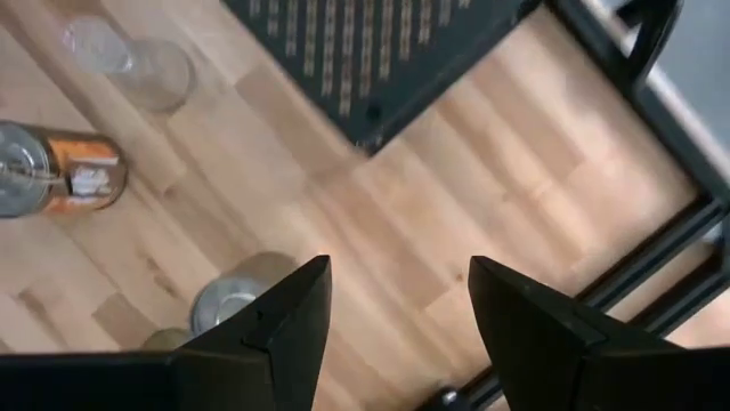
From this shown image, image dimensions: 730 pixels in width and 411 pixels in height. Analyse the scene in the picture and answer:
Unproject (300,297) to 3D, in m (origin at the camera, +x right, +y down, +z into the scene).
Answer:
(-0.014, 0.019, 0.076)

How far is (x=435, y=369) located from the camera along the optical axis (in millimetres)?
375

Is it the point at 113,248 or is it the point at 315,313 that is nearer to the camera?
the point at 315,313

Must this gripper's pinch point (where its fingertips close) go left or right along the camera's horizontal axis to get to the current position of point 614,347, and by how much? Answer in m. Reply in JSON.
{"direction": "right", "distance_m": 0.027}

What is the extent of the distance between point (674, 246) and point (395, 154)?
0.28 meters

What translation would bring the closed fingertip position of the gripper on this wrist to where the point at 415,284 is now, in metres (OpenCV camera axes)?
(0.034, 0.060, 0.260)

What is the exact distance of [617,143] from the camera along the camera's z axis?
1.164 feet

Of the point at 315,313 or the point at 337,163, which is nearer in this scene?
the point at 315,313

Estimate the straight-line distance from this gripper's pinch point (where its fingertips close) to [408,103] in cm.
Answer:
14.1

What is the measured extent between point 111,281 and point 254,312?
39.5 centimetres

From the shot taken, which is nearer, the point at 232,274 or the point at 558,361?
the point at 558,361

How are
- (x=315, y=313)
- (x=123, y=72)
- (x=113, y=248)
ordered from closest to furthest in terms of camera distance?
(x=315, y=313) → (x=123, y=72) → (x=113, y=248)

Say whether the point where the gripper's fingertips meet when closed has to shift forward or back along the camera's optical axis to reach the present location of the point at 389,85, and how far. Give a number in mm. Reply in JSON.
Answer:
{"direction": "forward", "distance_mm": 114}

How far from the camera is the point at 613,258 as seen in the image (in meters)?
0.36

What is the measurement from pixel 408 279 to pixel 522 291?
11.61 inches

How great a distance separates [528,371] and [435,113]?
31.0cm

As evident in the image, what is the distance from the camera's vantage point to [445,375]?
375 mm

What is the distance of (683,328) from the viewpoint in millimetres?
356

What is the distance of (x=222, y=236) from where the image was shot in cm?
37.0

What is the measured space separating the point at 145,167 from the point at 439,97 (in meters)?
0.30

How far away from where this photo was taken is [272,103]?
0.36m

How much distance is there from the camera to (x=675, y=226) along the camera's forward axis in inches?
13.78

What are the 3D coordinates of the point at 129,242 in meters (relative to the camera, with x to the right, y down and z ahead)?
(-0.245, 0.037, 0.372)

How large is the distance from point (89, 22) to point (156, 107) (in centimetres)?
9.7

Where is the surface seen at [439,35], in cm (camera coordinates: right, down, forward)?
(4.1, -10.2, 22.0)

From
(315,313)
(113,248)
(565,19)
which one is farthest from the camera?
(113,248)

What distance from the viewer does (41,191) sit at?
0.919 ft
